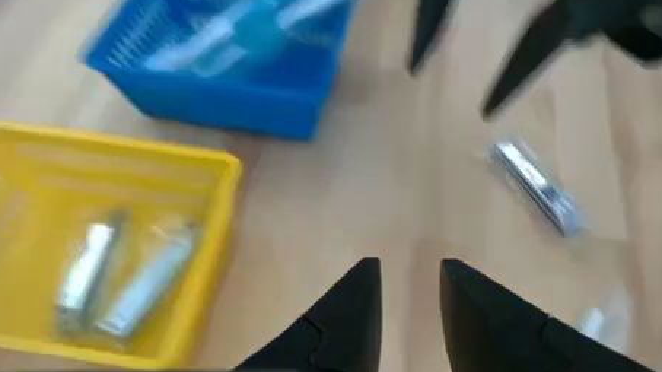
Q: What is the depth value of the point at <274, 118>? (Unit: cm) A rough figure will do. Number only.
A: 31
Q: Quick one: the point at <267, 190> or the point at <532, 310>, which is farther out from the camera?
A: point at <267, 190>
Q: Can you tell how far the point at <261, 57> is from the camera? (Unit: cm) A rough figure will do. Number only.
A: 35
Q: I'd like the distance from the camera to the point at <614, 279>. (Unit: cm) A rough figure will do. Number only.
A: 27
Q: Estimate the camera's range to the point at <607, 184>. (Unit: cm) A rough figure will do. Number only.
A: 31
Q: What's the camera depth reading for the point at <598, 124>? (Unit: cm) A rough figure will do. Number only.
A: 34
